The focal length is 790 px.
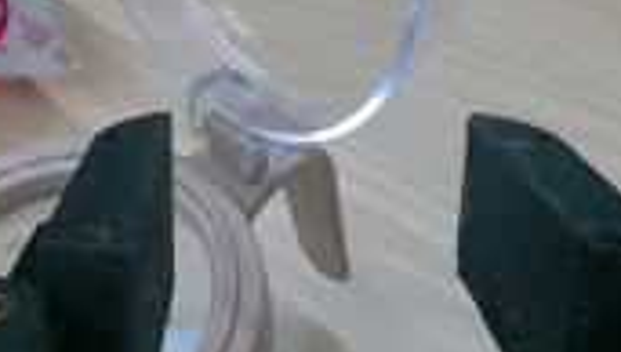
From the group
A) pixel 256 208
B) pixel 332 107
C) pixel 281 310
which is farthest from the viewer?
pixel 281 310

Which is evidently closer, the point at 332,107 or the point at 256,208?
the point at 332,107

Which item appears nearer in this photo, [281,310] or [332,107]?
[332,107]

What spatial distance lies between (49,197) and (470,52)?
0.19 meters

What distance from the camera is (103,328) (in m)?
0.07

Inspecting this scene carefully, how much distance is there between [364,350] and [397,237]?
4.1 cm

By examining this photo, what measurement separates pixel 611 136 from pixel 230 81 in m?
0.17

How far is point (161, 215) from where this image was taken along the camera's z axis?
0.289ft

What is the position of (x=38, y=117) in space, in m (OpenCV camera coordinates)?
(-0.107, -0.023, 0.302)

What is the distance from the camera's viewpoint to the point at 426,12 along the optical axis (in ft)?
0.36

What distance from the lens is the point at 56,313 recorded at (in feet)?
0.23

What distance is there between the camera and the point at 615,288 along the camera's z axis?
0.07 metres

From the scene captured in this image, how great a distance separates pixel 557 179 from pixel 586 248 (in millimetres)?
13

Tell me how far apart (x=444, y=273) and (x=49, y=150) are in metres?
0.13

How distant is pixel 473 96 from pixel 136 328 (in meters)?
0.24

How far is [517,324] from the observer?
0.09 metres

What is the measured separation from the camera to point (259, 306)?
14.2cm

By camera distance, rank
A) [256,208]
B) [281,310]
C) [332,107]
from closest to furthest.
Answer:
[332,107] < [256,208] < [281,310]

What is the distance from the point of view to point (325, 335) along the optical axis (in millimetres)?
239

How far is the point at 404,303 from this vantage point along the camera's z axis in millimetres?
244

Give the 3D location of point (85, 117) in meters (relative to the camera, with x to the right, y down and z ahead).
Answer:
(-0.087, -0.023, 0.300)

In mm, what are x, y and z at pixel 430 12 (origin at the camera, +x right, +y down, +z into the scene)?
(17, -23, 110)
